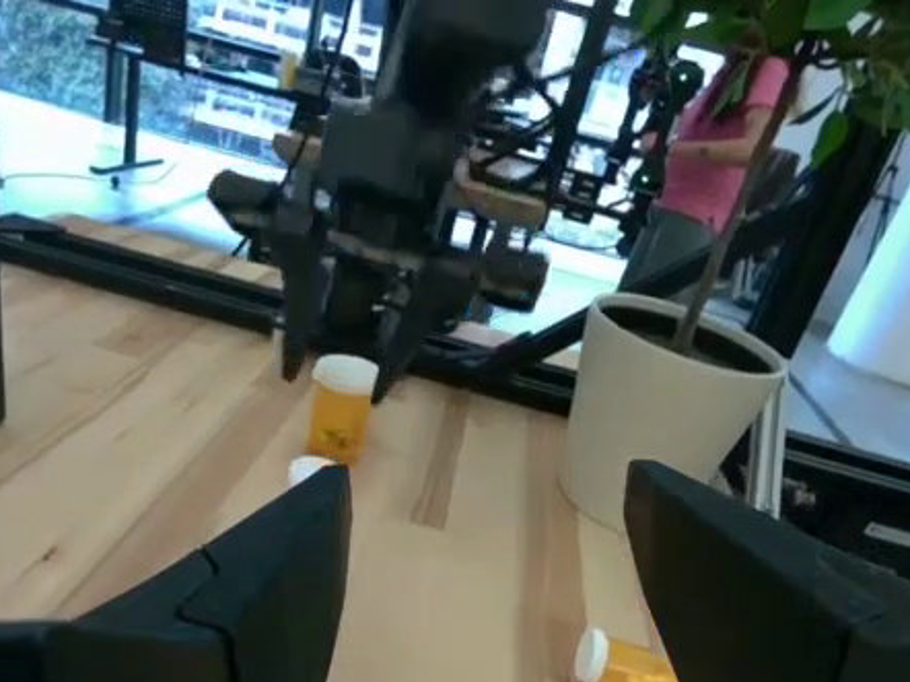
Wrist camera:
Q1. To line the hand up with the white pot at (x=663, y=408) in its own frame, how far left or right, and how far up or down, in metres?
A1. You'd move 0.14 metres to the right and 0.11 metres down.

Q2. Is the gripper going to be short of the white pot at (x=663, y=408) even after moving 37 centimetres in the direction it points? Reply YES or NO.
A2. NO

